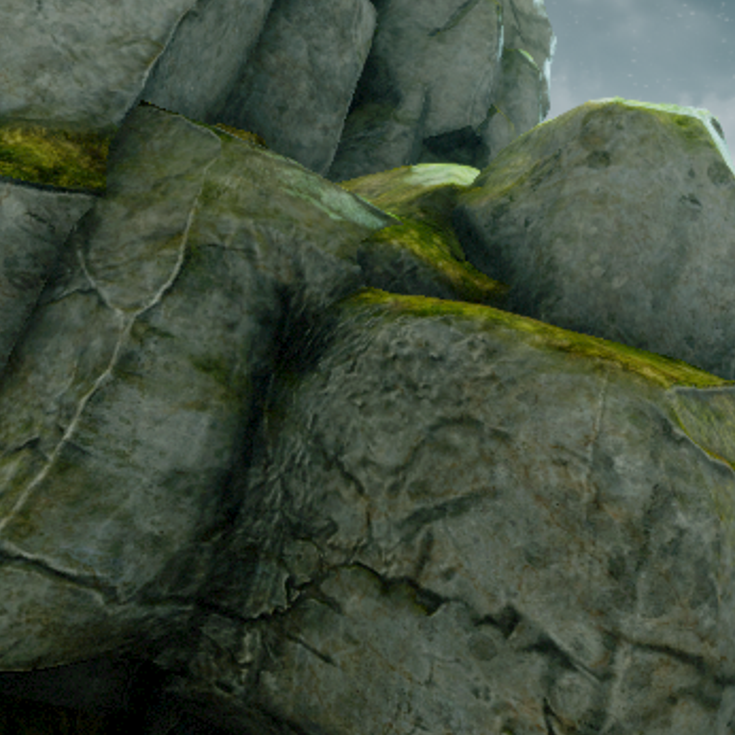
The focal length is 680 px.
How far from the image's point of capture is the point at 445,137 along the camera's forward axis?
40.2ft

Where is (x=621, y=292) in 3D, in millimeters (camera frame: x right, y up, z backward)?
(2365, 711, -6063)

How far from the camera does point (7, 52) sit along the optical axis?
6.63 meters

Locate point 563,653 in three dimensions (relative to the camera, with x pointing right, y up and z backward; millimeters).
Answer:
(1339, -1879, -4733)

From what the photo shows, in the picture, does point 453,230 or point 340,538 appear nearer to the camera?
point 340,538

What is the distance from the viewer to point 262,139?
9449 mm

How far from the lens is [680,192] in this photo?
6240 millimetres

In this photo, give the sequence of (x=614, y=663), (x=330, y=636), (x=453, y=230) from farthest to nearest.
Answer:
1. (x=453, y=230)
2. (x=330, y=636)
3. (x=614, y=663)

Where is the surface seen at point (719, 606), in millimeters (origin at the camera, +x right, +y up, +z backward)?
(2446, -1627, -4738)

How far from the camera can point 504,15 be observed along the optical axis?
1309 cm

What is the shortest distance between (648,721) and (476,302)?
11.5 ft

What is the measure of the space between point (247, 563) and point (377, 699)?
1.51 meters

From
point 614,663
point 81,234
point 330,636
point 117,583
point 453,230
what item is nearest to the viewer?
point 614,663

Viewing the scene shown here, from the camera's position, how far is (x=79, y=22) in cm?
688

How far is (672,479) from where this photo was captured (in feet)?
15.1

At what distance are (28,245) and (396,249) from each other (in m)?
3.18

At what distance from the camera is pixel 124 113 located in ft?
23.1

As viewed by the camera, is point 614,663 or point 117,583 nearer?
point 614,663

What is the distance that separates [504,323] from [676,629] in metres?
2.46

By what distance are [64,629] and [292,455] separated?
6.47 feet

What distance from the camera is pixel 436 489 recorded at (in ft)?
17.5

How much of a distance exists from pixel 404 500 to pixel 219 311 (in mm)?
2190
